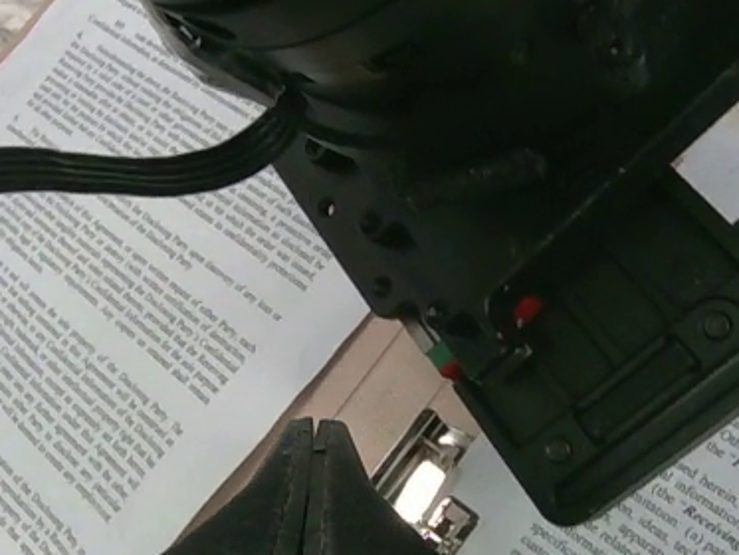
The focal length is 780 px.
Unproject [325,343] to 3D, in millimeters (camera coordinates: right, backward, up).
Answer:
(-14, -240, -21)

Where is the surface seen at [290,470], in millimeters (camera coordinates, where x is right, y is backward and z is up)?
(-12, -115, -29)

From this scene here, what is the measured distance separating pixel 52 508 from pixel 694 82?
22.3 centimetres

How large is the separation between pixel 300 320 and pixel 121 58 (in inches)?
5.93

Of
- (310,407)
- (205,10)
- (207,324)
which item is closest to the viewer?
(205,10)

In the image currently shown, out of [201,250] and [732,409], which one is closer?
[732,409]

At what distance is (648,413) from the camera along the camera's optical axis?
0.116 m

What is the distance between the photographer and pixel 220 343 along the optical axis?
0.250 meters

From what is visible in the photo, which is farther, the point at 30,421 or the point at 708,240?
the point at 30,421

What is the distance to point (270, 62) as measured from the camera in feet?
0.309

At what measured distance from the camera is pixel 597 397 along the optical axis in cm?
11.9

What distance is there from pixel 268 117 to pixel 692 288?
6.6 centimetres

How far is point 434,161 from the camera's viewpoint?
118mm

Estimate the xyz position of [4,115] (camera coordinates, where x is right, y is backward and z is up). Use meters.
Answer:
(-0.154, -0.329, 0.068)

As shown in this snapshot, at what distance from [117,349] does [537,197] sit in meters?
0.189

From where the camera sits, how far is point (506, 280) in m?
0.113

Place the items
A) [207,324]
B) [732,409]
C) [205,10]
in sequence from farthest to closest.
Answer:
[207,324]
[732,409]
[205,10]

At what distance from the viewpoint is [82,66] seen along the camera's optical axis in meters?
0.327

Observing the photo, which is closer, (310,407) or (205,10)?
(205,10)

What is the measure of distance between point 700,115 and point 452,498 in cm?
13.2

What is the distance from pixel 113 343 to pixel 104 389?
16 mm

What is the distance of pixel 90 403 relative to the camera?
0.255m

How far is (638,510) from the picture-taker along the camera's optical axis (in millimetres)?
195
